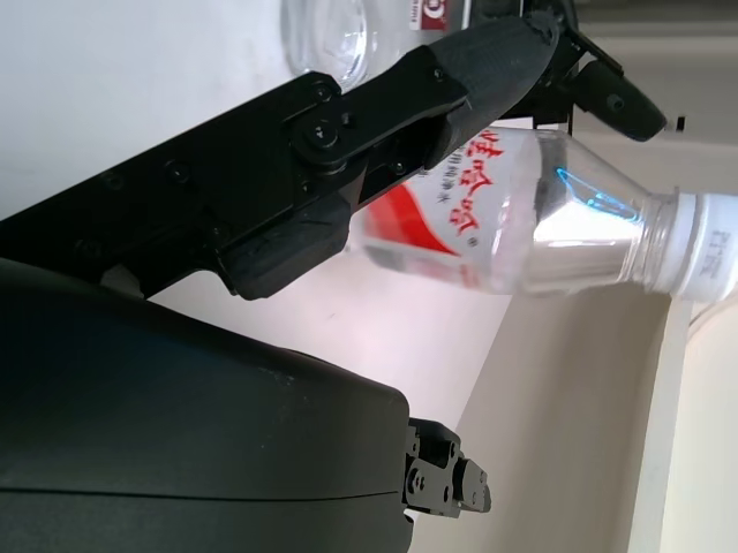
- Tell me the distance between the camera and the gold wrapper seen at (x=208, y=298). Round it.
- No gold wrapper visible.
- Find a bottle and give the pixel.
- (x=542, y=230)
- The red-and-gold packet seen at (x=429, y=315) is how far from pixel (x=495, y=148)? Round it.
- No red-and-gold packet in this image.
